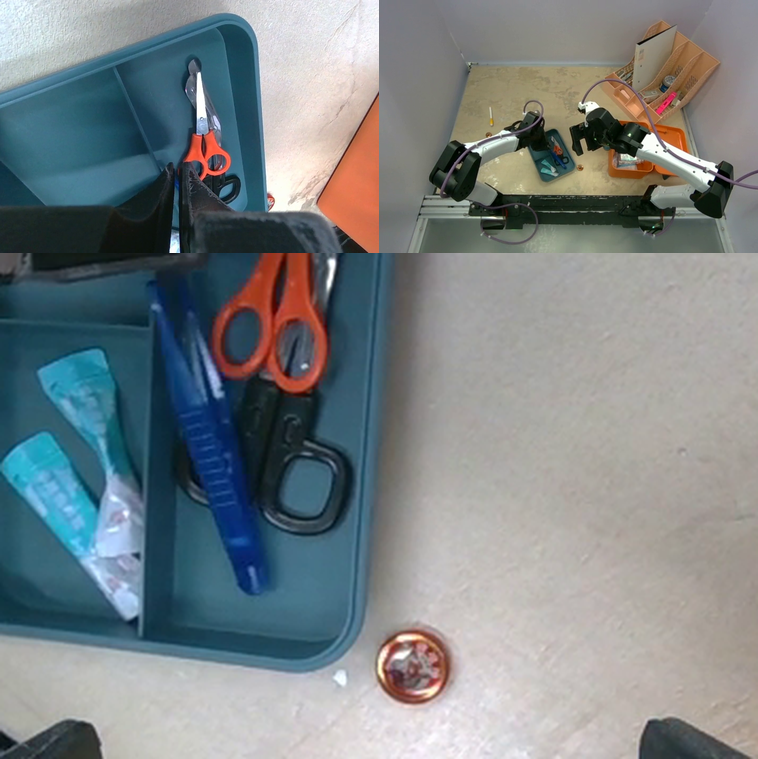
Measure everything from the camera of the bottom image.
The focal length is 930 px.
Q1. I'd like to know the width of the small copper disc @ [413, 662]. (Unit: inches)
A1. 1.0

